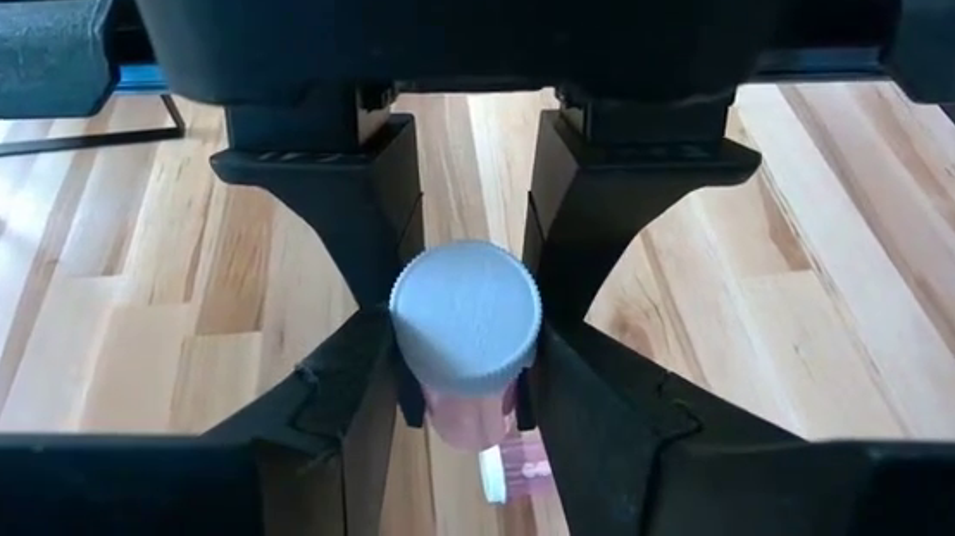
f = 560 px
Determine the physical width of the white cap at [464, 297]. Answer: 25 millimeters
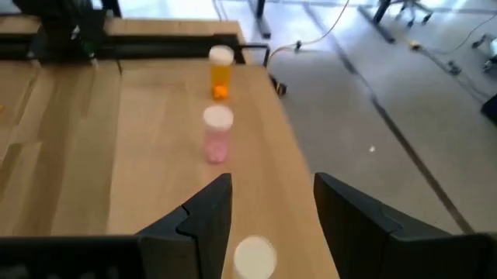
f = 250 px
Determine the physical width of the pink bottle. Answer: 21 millimeters
